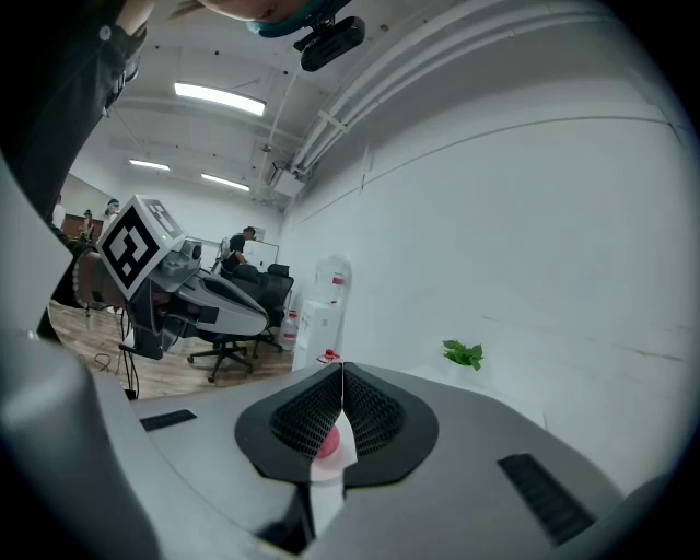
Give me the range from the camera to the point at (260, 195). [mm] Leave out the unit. 3881
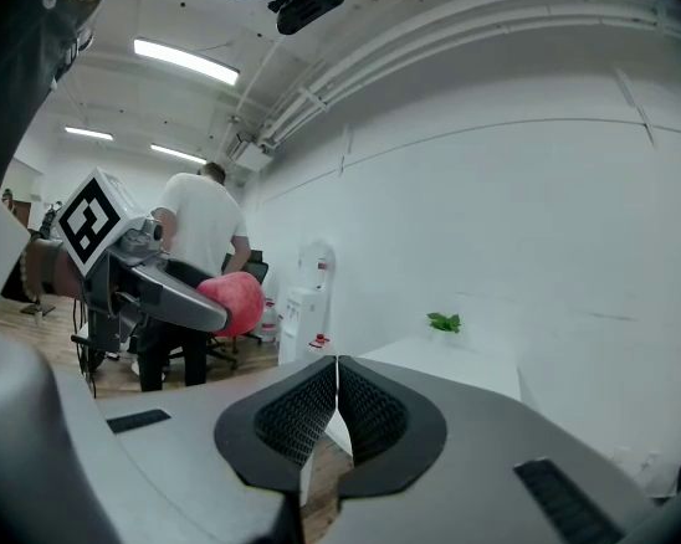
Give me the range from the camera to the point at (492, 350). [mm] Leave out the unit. 779
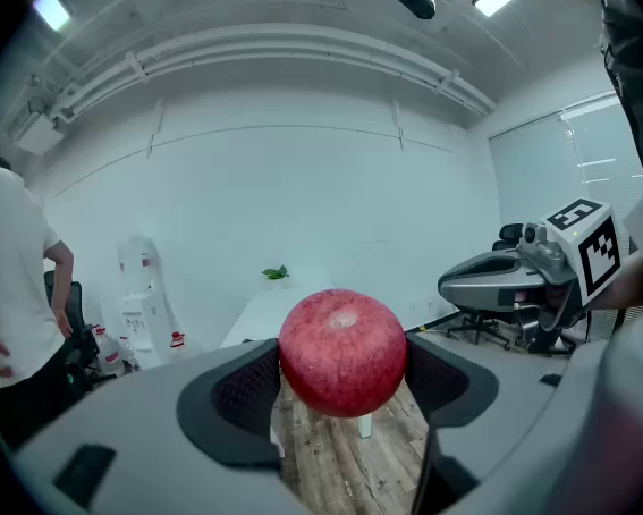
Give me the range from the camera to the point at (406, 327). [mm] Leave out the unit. 1637
